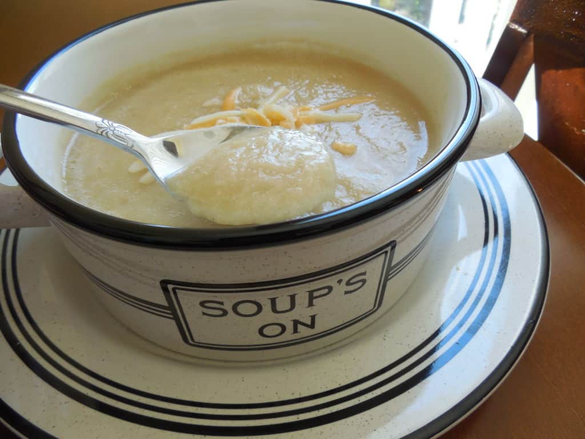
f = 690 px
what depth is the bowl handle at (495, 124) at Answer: 19.0 cm.
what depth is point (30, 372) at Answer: 17.1 cm.
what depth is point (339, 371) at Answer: 17.0 cm.
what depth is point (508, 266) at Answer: 19.2 cm.
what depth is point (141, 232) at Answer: 14.3 cm.
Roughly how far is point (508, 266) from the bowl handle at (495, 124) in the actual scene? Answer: 3.9 cm.
